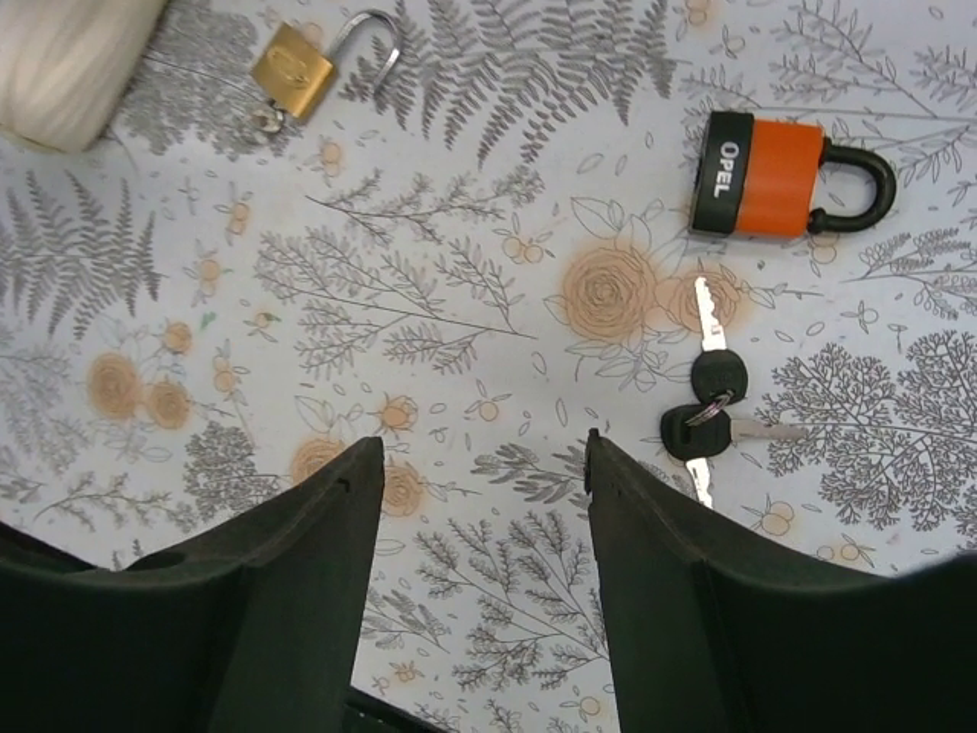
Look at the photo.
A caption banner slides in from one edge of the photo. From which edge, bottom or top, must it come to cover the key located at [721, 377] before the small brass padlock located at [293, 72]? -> bottom
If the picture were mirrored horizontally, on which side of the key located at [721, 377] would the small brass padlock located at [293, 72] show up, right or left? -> right
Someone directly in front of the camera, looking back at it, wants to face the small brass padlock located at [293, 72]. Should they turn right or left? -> right
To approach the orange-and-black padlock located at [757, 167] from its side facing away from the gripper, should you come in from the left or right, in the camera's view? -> right
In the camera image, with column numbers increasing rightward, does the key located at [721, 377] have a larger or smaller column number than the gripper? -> larger
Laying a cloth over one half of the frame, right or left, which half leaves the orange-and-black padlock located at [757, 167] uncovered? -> left
